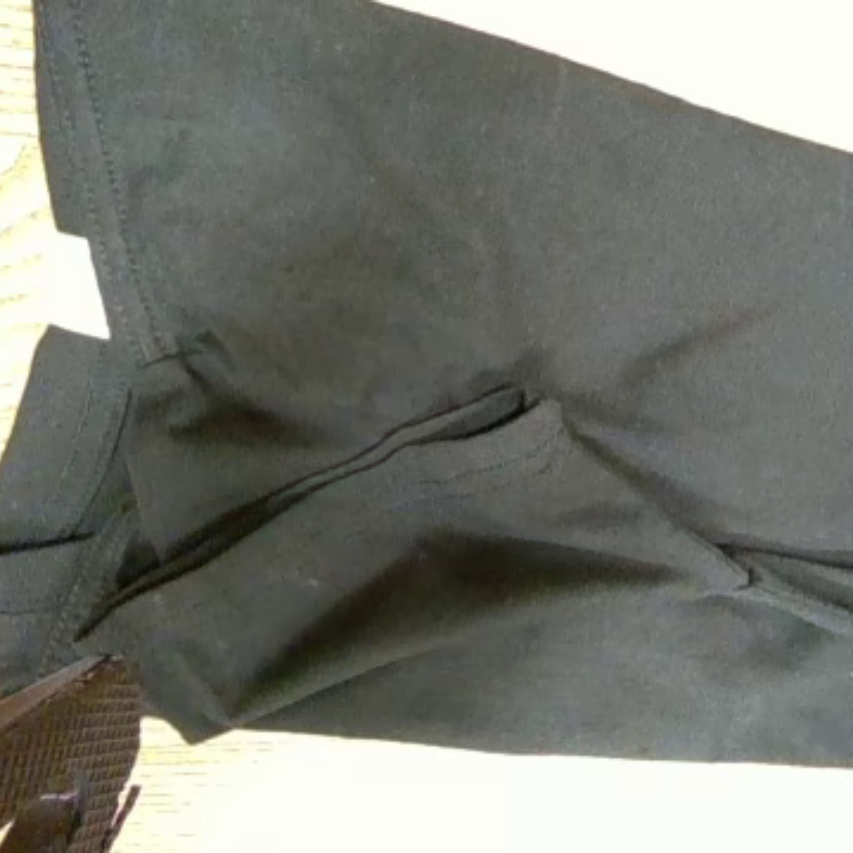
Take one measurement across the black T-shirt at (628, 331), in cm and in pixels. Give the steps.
Physical span ≈ 21.7 cm
Endpoints: (609, 754), (639, 89)
Span in pixels = √((639 - 609)² + (754 - 89)²) = 666 px
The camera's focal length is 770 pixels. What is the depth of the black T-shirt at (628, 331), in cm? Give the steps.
Distance = focal length × physical span / span in pixels = 770 × 21.7 / 666 = 25.1 cm
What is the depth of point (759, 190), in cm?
23.5
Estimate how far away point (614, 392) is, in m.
0.244
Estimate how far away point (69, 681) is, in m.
0.083
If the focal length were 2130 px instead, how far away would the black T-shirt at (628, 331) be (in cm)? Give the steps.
Distance = focal length × physical span / span in pixels = 2130 × 21.7 / 666 = 69.4 cm
